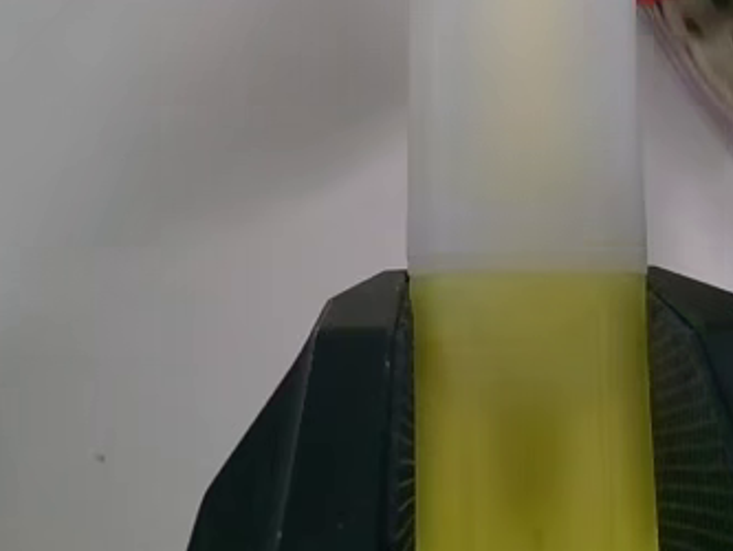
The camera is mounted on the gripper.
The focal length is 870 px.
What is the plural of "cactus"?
Cacti or cactuses

what's the real distance the spot at pixel (608, 360) to the highlighter at (520, 14)
Reply in plain English.
Estimated: 3.8 cm.

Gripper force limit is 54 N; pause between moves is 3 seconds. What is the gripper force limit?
The gripper force limit is 54 N.

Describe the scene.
A tube-shaped object, translucent whitish at the top and yellow at the bottom, sits between two dark gripper fingers. Behind it is a plain pale surface with a soft shadow. Part of another object with a curved edge and a bit of red shows in the top right corner.

Which sits in front relative to the camera, the spot at pixel (723, 67) or the highlighter at (520, 14)? Reply in plain English.
The highlighter at (520, 14) is closer.

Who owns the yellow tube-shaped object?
I can't tell who owns it from the photo.

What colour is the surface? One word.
White

How far away does the spot at pixel (425, 51) sit from the point where this was shot? Reply in plain English.
9.4 cm.

